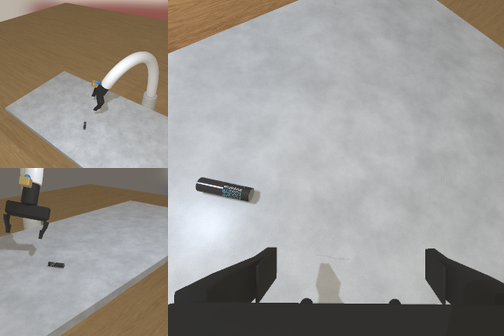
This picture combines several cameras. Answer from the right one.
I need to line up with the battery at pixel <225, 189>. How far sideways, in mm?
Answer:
To line the gripper up with the battery at pixel <225, 189>, it needs to move 122 mm to the left.
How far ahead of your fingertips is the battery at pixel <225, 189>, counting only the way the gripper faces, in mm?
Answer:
Only counting the approach direction, the battery at pixel <225, 189> is forward of the fingertip plane by 60 mm.
